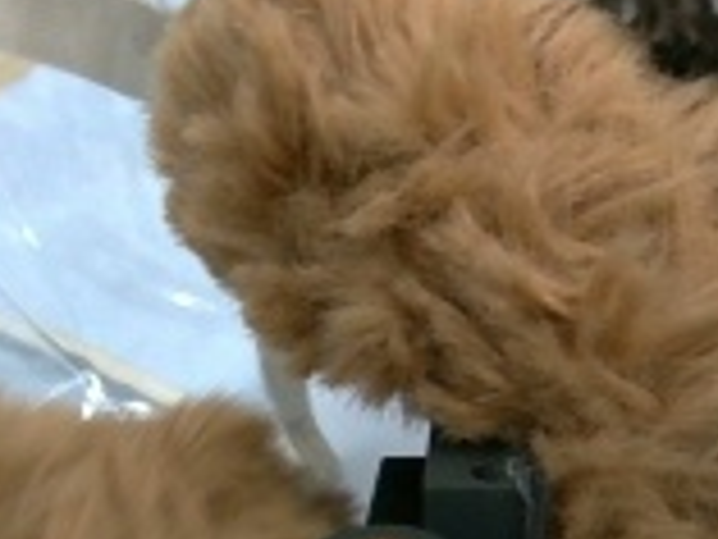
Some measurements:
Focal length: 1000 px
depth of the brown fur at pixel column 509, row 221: 3.6 inches
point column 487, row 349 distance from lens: 3.6 inches
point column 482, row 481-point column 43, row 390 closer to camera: Point column 482, row 481
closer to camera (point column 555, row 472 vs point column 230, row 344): Point column 555, row 472
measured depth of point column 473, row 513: 3.2 inches
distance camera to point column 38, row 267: 16.0 inches
